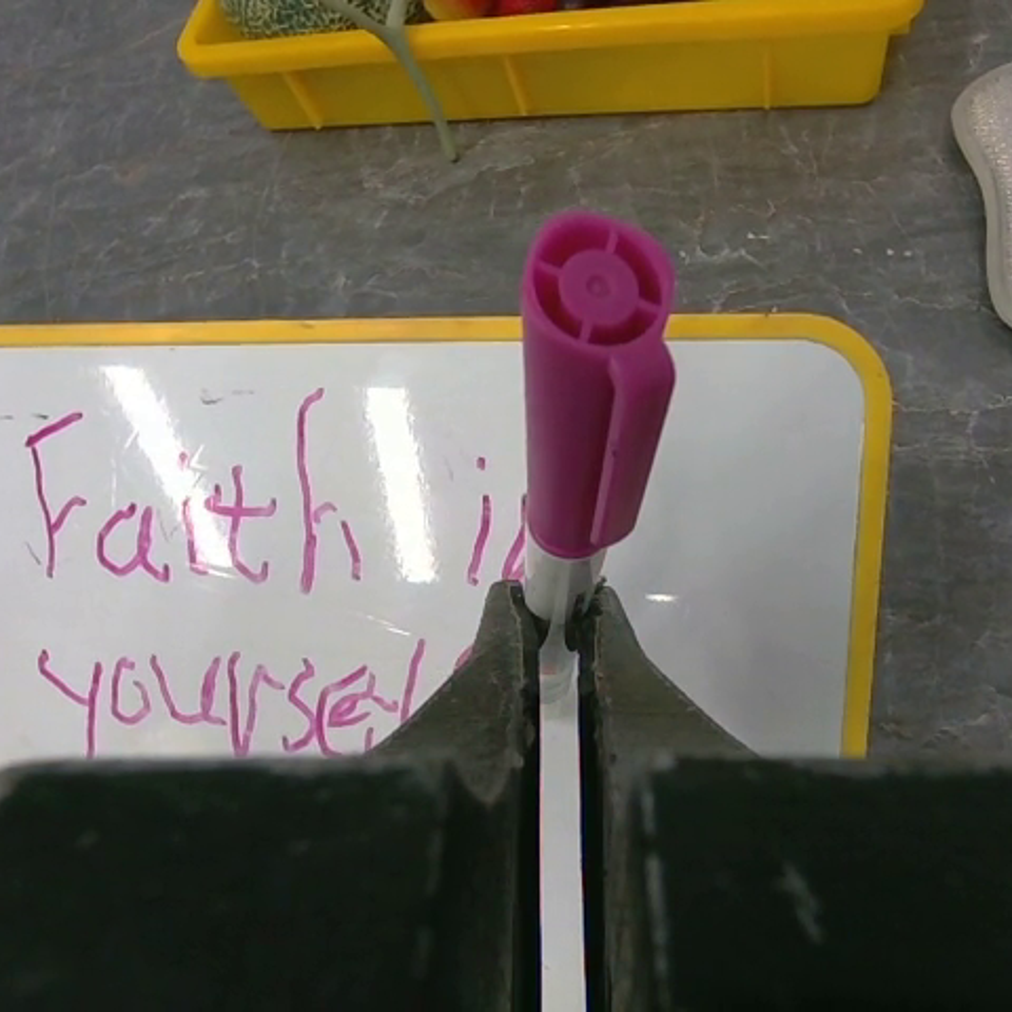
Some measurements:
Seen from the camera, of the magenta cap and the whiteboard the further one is the whiteboard.
